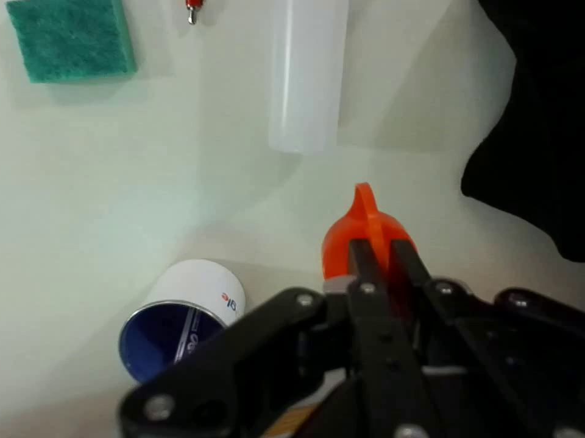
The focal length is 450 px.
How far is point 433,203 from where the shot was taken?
407 millimetres

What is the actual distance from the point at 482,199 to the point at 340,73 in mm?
167

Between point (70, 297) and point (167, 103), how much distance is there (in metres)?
0.227

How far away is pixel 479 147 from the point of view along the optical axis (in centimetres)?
38.2

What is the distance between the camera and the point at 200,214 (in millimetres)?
417

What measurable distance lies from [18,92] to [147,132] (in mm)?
110

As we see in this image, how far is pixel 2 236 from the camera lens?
431mm

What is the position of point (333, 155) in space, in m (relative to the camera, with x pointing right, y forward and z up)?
(0.036, 0.393, 0.056)

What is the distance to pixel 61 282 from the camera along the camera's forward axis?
44.9 cm

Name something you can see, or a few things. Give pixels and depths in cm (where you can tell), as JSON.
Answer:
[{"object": "red lid", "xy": [340, 247]}, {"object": "table", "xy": [86, 213], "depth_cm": 42.0}]

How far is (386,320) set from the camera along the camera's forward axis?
10.4 cm

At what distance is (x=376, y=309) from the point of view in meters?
0.116

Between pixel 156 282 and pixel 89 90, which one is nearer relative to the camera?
pixel 89 90

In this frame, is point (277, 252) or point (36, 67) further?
point (277, 252)

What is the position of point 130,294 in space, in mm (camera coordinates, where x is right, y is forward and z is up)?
(-163, 452, -76)

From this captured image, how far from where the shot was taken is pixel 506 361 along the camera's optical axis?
9.0 cm

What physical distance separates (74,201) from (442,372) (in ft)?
1.310
